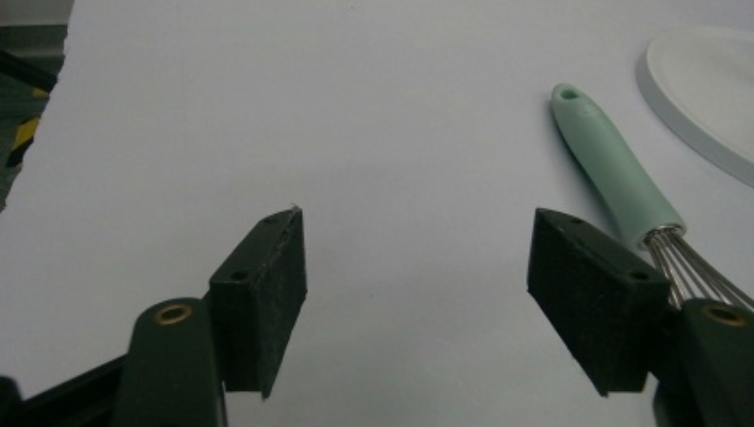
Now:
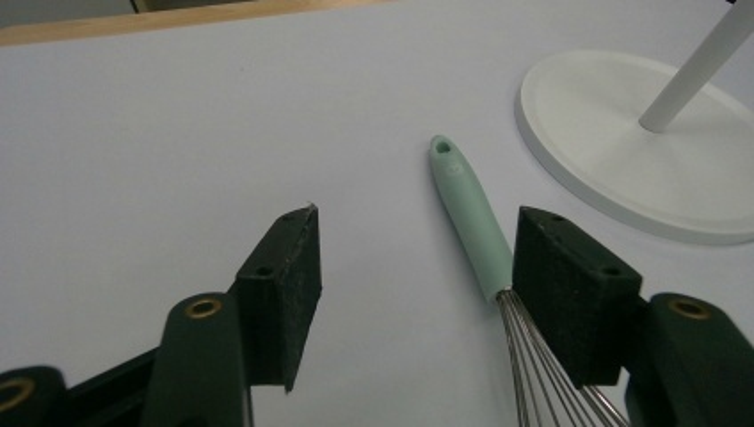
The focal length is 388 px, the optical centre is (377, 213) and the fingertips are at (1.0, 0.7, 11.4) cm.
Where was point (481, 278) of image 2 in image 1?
[621, 220]
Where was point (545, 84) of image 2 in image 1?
[671, 53]
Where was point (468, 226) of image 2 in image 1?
[606, 165]
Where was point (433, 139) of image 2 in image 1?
[555, 87]
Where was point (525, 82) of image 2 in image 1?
[650, 49]
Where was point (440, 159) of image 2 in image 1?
[567, 103]
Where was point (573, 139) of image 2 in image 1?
[708, 107]
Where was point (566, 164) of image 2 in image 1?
[705, 128]
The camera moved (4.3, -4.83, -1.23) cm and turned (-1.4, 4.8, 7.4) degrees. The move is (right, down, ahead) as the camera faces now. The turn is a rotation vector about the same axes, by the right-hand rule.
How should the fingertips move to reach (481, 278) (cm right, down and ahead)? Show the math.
Match in image 1: (621, 220)
Lens distortion: small
Without the rotation = (621, 220) rotated by (1.4, -4.8, -7.4) degrees = (576, 182)
Disparity in y = 182 - 278 = -96 px
Pixels from centre = 182 - 213 = -31 px
Depth = (focal length * move down - pixels from centre * move ahead) / disparity = (388 * (-4.83) - (-31) * (-1.23)) / (-96) = (-1874.04 - 38.13) / (-96) = -1912.17 / (-96) = 19.9 cm
Right of the camera = (x - centre x) * depth / focal length = (481 - 377) * 19.9 / 388 = 5.3 cm
Down from the camera = (y - centre y) * depth / focal length = (278 - 213) * 19.9 / 388 = 3.3 cm
From the fingertips = (right, down, depth) - fingertips = (5.3, 3.3, 19.9) - (1.0, 0.7, 11.4) = (4.3, 2.6, 8.5) cm
Between the fingers? no
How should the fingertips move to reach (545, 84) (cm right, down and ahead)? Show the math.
Match in image 1: (671, 53)
Lens distortion: small
Without the rotation = (671, 53) rotated by (1.4, -4.8, -7.4) degrees = (604, 18)
Disparity in y = 18 - 84 = -66 px
Pixels from centre = 18 - 213 = -195 px
Depth = (focal length * move down - pixels from centre * move ahead) / disparity = (388 * (-4.83) - (-195) * (-1.23)) / (-66) = (-1874.04 - 239.85) / (-66) = -2113.89 / (-66) = 32.0 cm
Right of the camera ≈ 14.0 cm
Down from the camera ≈ -10.8 cm
From the fingertips = (right, down, depth) - fingertips = (14.0, -10.8, 32.0) - (1.0, 0.7, 11.4) = (13.0, -11.5, 20.6) cm
Between the fingers? no
